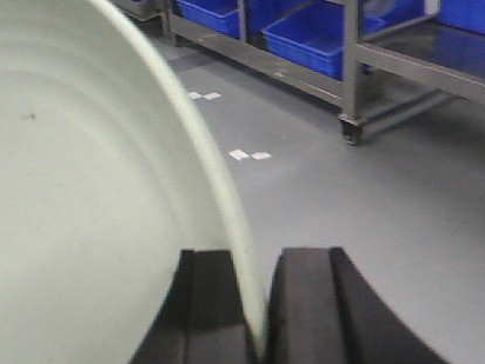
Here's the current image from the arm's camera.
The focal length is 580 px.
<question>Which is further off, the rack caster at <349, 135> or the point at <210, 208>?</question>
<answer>The rack caster at <349, 135> is the more distant one.</answer>
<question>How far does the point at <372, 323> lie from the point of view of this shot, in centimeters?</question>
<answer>About 8.9 cm.</answer>
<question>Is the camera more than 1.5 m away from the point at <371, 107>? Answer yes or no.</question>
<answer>Yes.</answer>
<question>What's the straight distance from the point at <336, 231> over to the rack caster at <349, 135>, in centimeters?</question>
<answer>Estimated: 49.5 cm.</answer>
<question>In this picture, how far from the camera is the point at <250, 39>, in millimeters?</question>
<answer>2497 mm from the camera.</answer>
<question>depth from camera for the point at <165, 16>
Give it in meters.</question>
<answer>Estimated at 2.941 m.</answer>
